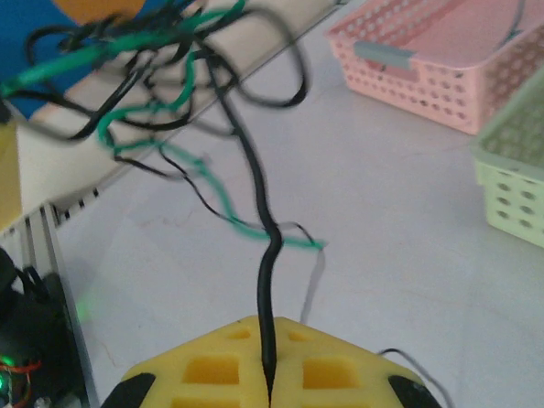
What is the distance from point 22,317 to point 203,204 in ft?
0.72

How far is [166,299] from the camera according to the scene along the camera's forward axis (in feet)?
1.19

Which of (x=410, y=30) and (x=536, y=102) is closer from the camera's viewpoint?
(x=536, y=102)

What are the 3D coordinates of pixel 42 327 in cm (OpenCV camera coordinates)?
(-23.5, 12.7, 35.9)

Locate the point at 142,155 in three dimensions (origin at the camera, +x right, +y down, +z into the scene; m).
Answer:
(-0.218, -0.081, 0.601)

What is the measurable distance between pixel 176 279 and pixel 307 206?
0.16 m

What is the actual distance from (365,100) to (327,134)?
0.07 metres

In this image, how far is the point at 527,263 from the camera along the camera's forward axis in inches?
9.88

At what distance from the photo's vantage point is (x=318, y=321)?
0.929 feet

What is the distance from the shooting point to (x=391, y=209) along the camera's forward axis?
1.073 ft

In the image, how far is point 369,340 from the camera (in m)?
0.26

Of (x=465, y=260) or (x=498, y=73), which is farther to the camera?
(x=498, y=73)

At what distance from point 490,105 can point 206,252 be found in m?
0.31

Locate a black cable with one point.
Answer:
(260, 207)

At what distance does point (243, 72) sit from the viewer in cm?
72.4

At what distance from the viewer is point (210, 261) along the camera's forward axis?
0.37 meters

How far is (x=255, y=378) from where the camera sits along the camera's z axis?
6.3 centimetres

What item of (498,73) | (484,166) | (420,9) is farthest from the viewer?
(420,9)
